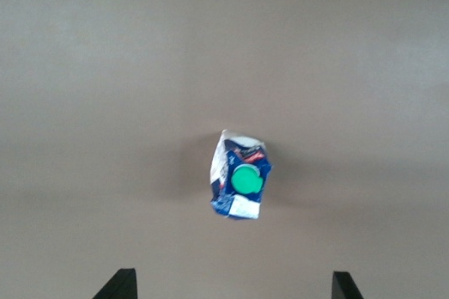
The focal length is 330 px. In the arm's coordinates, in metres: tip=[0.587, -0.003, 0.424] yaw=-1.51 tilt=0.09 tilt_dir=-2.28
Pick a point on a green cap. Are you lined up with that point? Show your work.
Green cap: at (246, 182)
Going straight down, the gripper lands at: (236, 174)
Error right in the image ≈ 0.012 m
Error up in the image ≈ -0.010 m
Image right, in the arm's axes = (cos(yaw), sin(yaw)) = (cos(-1.51), sin(-1.51)) = (0.061, -0.998)
Image up, in the arm's axes = (-sin(yaw), cos(yaw)) = (0.998, 0.061)
Move = error right × image right + error up × image up = 0.012 × (0.061, -0.998) + (-0.010) × (0.998, 0.061) = (-0.009, -0.013) m
Target = tip + move = (0.587, -0.003) + (-0.009, -0.013) = (0.578, -0.016) m
Distance to move = √((-0.009)² + (-0.013)²) = 0.016 m
Lined up (within 0.02 m)? 0.016 < 0.02, so yes
